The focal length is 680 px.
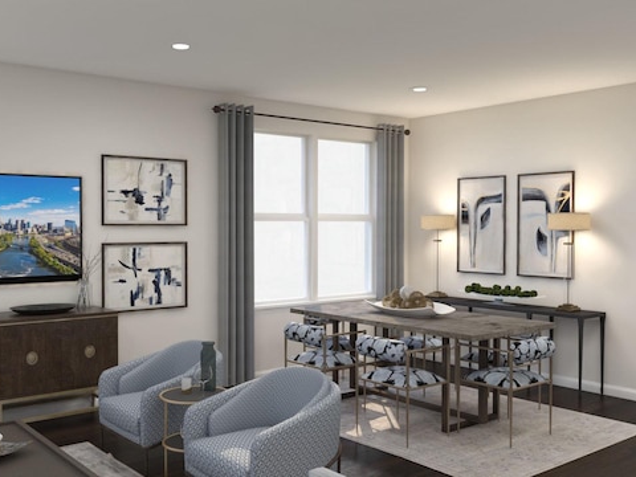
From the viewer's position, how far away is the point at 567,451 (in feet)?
15.4

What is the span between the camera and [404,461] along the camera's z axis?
4.44 metres

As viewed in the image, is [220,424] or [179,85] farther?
[179,85]

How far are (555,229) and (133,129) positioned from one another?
3.84 metres

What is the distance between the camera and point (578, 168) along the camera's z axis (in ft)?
21.1

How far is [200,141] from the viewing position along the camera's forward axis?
6181 mm

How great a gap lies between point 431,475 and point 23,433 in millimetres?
2371

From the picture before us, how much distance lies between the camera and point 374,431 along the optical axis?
5.05 metres

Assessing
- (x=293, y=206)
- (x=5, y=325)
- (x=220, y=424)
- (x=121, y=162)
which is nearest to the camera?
(x=220, y=424)

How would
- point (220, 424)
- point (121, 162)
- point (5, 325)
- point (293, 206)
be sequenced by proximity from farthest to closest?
1. point (293, 206)
2. point (121, 162)
3. point (5, 325)
4. point (220, 424)

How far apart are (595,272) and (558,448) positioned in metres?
2.12

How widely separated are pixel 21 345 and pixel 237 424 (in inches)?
77.5

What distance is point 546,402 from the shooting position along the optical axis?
5944 millimetres

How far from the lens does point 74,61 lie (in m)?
5.03

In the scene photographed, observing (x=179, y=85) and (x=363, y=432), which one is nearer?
(x=363, y=432)

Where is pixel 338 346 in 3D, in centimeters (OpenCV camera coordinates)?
(17, 93, 591)

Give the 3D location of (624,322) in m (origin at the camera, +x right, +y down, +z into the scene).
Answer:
(2.66, 0.73, 6.13)

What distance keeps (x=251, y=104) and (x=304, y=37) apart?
7.05ft

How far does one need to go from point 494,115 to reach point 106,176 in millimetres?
3936

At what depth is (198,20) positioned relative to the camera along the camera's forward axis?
159 inches

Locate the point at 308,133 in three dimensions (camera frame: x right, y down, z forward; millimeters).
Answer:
(-104, -1078, 7006)

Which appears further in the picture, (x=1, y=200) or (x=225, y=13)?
(x=1, y=200)

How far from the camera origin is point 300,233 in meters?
7.13
